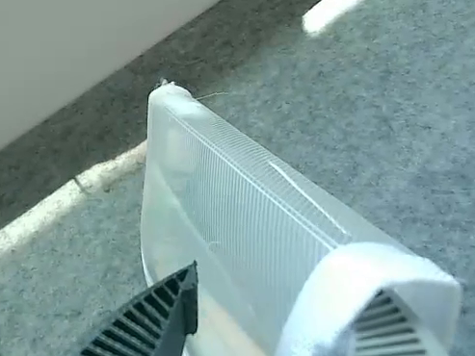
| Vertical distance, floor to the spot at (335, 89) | 0.0 cm. |
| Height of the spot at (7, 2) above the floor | 11.1 cm. |
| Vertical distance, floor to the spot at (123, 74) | 0.0 cm. |
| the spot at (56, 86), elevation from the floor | 2.6 cm. |
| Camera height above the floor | 25.6 cm. |
